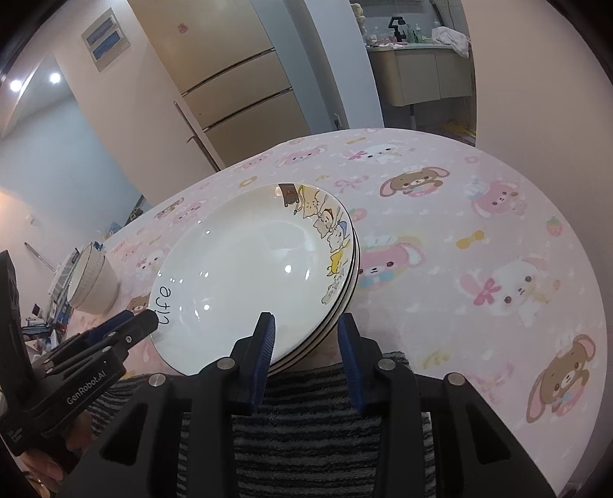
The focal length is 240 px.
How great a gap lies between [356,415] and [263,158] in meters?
0.45

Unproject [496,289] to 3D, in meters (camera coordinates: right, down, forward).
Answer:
(0.155, 0.025, 0.144)

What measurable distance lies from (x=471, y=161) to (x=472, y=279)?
7.63 inches

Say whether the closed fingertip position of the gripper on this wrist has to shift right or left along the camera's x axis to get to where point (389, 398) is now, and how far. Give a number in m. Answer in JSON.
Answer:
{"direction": "right", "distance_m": 0.025}

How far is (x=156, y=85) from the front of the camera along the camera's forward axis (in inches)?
41.27

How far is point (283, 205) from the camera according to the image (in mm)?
237

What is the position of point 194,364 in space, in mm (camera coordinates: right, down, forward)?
(-84, 80, 150)

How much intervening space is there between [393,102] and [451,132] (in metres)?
0.79

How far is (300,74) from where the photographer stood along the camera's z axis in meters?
1.31

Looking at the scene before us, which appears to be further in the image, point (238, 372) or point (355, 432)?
point (355, 432)

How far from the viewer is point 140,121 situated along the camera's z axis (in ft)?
3.93

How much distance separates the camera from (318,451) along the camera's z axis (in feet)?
0.30

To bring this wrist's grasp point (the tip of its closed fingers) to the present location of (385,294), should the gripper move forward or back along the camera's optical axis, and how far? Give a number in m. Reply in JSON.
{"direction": "forward", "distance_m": 0.052}

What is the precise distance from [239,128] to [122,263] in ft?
3.19

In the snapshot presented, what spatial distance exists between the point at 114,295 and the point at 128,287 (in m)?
0.04

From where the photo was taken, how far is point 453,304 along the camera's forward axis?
6.07 inches

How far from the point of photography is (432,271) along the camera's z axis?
0.584ft

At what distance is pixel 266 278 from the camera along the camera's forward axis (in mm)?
209

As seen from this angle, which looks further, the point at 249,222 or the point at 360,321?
the point at 249,222

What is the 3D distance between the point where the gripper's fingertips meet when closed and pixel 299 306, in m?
0.04

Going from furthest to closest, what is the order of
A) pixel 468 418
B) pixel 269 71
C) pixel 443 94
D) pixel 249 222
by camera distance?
pixel 443 94 → pixel 269 71 → pixel 249 222 → pixel 468 418

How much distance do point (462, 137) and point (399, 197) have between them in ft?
6.42

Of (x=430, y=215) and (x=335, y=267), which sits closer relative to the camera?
(x=335, y=267)

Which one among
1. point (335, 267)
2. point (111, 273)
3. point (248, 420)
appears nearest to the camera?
point (248, 420)

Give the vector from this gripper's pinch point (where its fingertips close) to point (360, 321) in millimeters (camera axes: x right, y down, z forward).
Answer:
(41, 13, 45)

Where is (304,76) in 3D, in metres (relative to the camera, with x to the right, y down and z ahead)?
(-0.015, -1.306, 1.324)

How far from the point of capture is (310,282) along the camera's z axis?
0.596 feet
